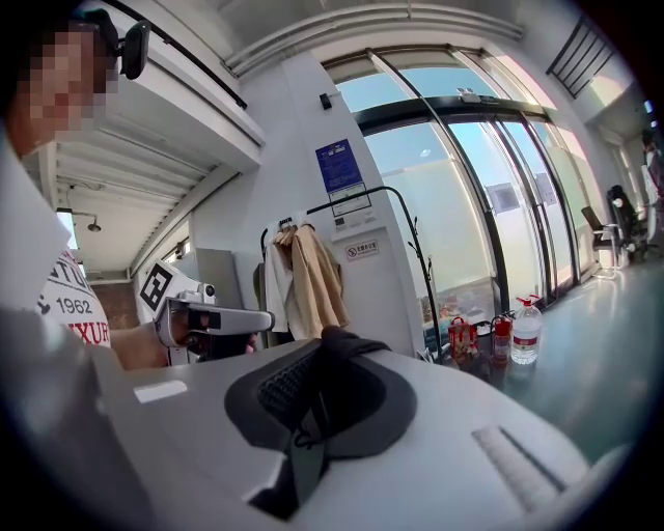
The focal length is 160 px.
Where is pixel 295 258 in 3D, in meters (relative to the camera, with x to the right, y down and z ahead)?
(-0.185, -0.021, 0.822)

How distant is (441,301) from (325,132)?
6.745 feet

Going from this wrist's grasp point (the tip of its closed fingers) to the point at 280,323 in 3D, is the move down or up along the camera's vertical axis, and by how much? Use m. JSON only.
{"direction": "down", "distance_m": 0.279}

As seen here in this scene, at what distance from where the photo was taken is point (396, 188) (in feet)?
4.79

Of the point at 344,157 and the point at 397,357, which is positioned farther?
the point at 344,157

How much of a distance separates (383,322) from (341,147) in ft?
4.98

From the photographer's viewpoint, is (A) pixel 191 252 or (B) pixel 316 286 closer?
(B) pixel 316 286

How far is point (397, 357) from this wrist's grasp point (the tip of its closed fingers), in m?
0.05

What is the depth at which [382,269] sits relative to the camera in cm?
117.0

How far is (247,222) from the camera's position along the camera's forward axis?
4.847ft

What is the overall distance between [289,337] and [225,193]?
176.6 cm

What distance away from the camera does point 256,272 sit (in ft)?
3.81

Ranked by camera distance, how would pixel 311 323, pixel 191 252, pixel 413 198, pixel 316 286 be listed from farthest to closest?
pixel 413 198 → pixel 191 252 → pixel 316 286 → pixel 311 323

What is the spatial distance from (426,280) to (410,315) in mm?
372

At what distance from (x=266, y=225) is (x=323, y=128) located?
3.641ft

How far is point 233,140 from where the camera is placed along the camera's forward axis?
1.10 meters

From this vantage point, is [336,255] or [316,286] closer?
[316,286]

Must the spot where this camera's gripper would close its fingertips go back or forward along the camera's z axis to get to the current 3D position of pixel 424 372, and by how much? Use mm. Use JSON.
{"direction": "back", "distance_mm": 50}

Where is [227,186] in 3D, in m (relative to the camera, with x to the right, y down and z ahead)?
(-1.231, -0.923, 1.588)

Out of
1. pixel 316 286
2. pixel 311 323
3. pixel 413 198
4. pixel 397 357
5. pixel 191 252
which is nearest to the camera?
pixel 397 357

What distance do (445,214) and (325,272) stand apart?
4.389ft

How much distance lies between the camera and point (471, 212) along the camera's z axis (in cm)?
124.7

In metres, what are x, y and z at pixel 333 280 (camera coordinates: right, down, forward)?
(0.025, 0.125, 1.088)

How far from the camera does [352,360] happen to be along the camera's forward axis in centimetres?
7.9

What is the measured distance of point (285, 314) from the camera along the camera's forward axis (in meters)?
0.82

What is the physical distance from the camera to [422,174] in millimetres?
1384

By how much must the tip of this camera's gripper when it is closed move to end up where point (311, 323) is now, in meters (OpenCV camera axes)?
(-0.084, 0.250, 0.647)
